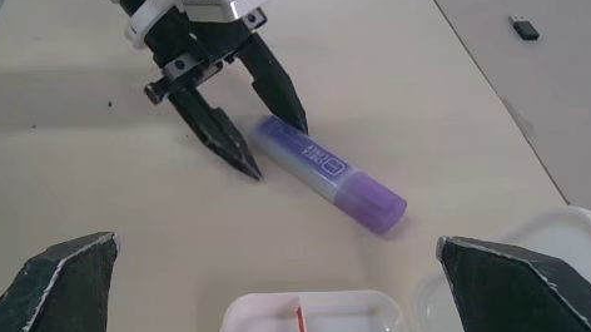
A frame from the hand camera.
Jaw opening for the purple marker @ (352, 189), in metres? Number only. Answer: 0.023
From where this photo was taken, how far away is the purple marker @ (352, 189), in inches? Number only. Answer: 11.3
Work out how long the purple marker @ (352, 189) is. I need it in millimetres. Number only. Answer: 105
